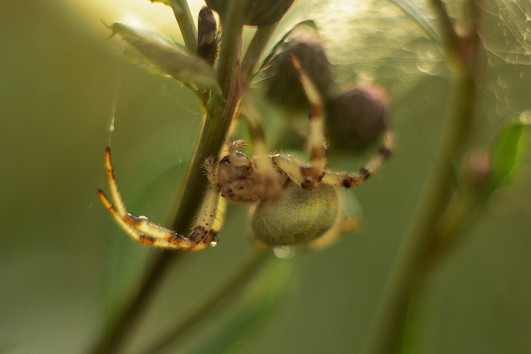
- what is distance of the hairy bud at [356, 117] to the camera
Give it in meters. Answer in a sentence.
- Along the camera's viewing axis, the hairy bud at [356, 117] is 0.065 meters out.
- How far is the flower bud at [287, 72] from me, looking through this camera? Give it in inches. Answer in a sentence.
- Looking through the camera, the flower bud at [287, 72] is about 2.4 inches away.
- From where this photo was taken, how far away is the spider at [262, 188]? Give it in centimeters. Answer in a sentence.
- Seen from the camera, the spider at [262, 188] lies at a depth of 6.4 centimeters.
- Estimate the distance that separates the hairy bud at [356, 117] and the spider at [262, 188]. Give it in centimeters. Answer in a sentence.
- As the crow flies, the hairy bud at [356, 117] to the spider at [262, 188] is 1.4 centimeters.
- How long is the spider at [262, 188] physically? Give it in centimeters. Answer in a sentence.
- Judging from the image, the spider at [262, 188] is about 3.3 centimeters long.
